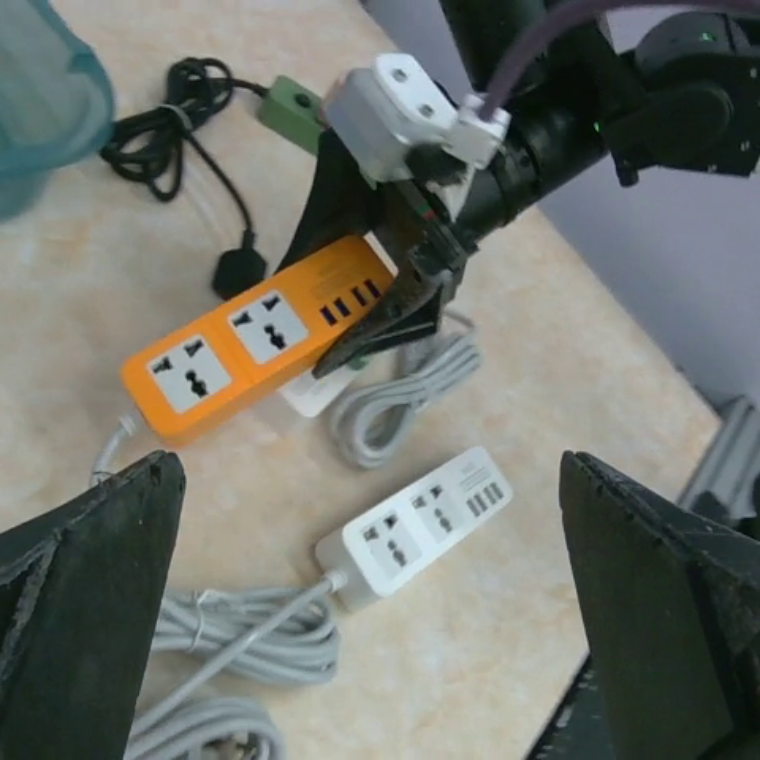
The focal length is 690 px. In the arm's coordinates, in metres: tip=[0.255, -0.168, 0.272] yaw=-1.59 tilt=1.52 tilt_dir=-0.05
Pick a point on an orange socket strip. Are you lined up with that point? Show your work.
Orange socket strip: pixel (257, 341)
Going straight down, the gripper lands at: (129, 703)
Gap right in the picture ≈ 0.015 m
Gap up in the picture ≈ 0.164 m
Picture right, in the arm's axes = (cos(yaw), sin(yaw)) = (cos(-1.59), sin(-1.59)) = (-0.019, -1.000)
Picture up, in the arm's axes = (-sin(yaw), cos(yaw)) = (1.000, -0.019)
Move = gap right × picture right + gap up × picture up = 0.015 × (-0.019, -1.000) + 0.164 × (1.000, -0.019) = (0.164, -0.018) m
Goal = tip + move = (0.255, -0.168) + (0.164, -0.018) = (0.419, -0.186) m
Distance to move = √(0.164² + (-0.018)²) = 0.165 m
Lined up (within 0.02 m)? 0.165 ≥ 0.02, so no
